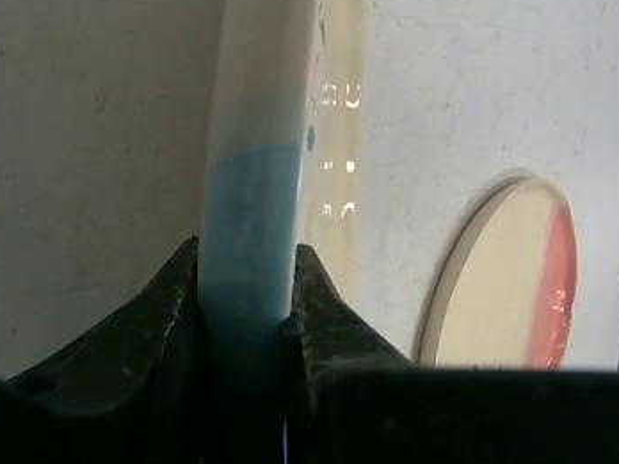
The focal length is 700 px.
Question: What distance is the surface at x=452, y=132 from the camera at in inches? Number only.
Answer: 15.0

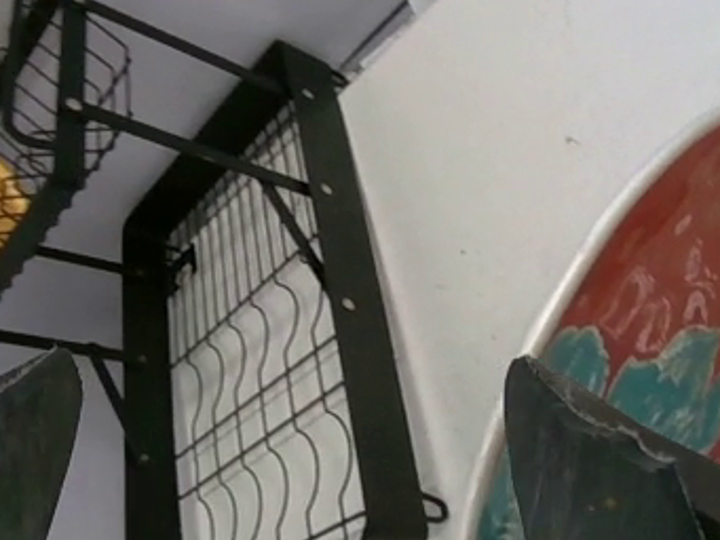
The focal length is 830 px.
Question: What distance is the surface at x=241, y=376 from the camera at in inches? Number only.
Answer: 26.5

